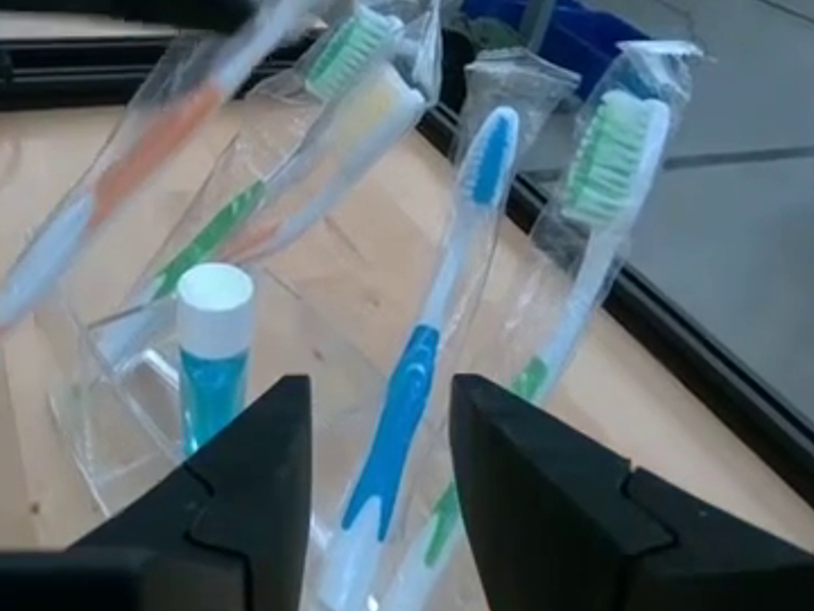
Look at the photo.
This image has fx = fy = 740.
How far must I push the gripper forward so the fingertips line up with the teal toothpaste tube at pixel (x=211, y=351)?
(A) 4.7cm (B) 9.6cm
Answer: B
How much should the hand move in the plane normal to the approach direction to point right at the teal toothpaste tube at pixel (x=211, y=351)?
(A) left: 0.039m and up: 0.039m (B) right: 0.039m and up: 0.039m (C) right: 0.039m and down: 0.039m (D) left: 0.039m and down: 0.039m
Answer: D
